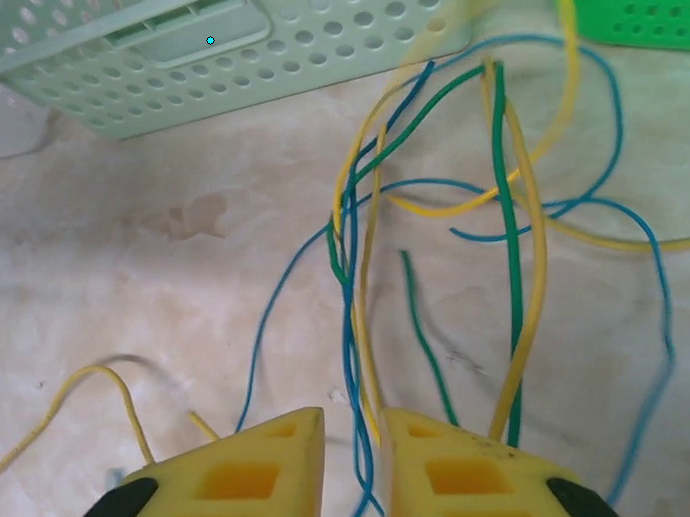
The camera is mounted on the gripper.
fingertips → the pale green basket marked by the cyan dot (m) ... 0.195
